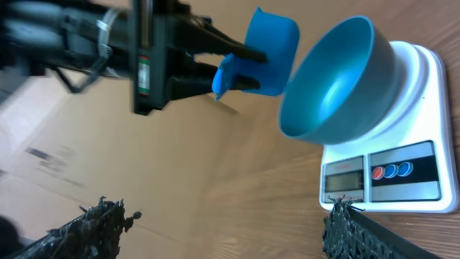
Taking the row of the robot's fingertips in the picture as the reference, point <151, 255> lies below it.
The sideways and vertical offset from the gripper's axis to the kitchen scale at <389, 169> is 6.5 in to the right and 2.6 in down.
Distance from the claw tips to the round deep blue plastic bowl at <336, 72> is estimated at 12.8 in.
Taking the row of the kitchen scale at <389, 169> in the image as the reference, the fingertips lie below it.
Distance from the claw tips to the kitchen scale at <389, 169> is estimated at 8.7 in.
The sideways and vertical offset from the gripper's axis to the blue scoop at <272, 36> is 1.6 in to the right and 2.3 in up.
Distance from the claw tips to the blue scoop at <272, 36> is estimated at 7.0 in.
